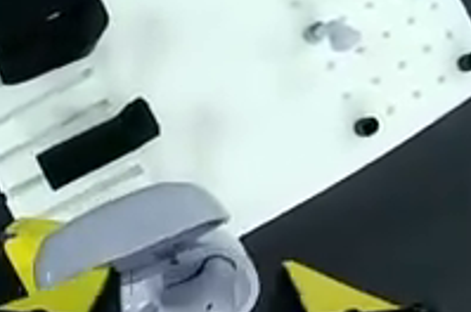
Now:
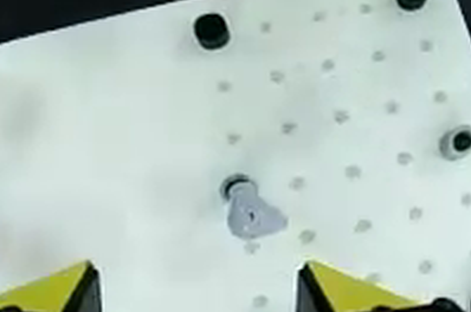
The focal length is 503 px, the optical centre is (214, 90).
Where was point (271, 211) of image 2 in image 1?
[352, 31]
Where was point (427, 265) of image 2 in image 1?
[426, 48]
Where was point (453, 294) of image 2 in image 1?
[446, 61]
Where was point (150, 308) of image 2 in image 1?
[287, 123]
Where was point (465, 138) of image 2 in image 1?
out of view
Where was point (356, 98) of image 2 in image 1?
out of view
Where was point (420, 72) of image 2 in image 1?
out of view
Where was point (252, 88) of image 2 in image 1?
out of view
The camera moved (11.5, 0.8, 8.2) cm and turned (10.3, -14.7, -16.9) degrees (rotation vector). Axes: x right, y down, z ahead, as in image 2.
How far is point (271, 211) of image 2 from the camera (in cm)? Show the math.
Match in image 1: (352, 31)
Lens distortion: small
With the camera's turn undone = (352, 31) rotated by (-10.3, 14.7, 16.9) degrees = (503, 188)
Disparity in x = 503 - 271 = 232 px
Pixels from centre = 503 - 214 = 289 px
Depth = (focal length × move right - pixels from centre × move ahead) / disparity = (503 × 11.5 - 289 × 8.2) / 232 = (5784.5 - 2369.8) / 232 = 3414.7 / 232 = 14.7 cm
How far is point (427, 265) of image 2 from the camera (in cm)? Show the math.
Match in image 1: (426, 48)
Lens distortion: too large to triangulate
Estimated depth ≈ 15.6 cm
